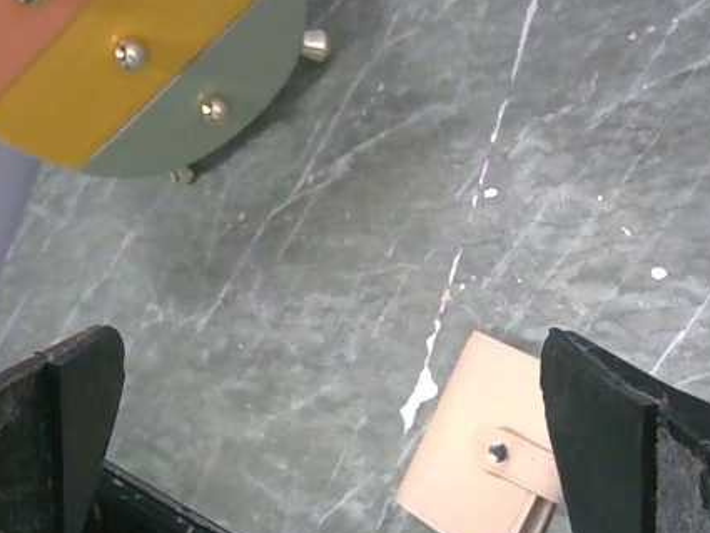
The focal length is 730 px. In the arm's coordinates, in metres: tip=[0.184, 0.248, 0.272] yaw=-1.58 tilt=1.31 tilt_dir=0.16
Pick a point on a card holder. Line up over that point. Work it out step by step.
Card holder: pixel (478, 488)
Spot straight below the gripper: (644, 469)
Gap right in the picture ~ -0.080 m
Gap up in the picture ~ -0.007 m
Picture right, in the arm's axes = (cos(yaw), sin(yaw)) = (cos(-1.58), sin(-1.58)) = (-0.009, -1.000)
Picture up, in the arm's axes = (-sin(yaw), cos(yaw)) = (1.000, -0.009)
Move = gap right * picture right + gap up * picture up = -0.080 * (-0.009, -1.000) + (-0.007) * (1.000, -0.009) = (-0.006, 0.080) m
Target = tip + move = (0.184, 0.248) + (-0.006, 0.080) = (0.178, 0.328) m
Distance to move = sqrt((-0.006)**2 + 0.080**2) = 0.080 m
Lined up before moving (within 0.02 m)? 0.080 >= 0.02, so no
